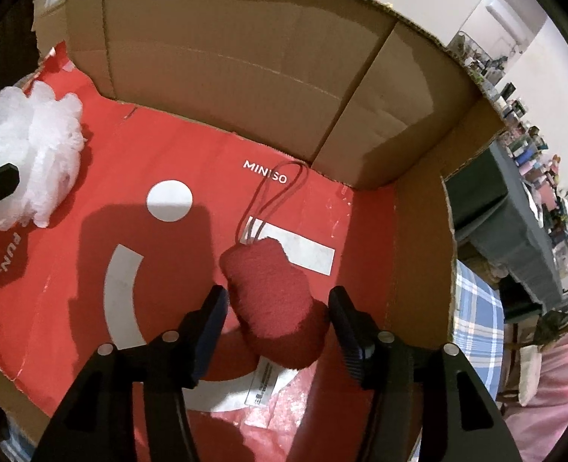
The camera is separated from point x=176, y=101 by 15.9 cm.
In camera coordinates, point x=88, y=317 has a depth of 9.4 cm.
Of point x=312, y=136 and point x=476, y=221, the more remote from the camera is point x=476, y=221.
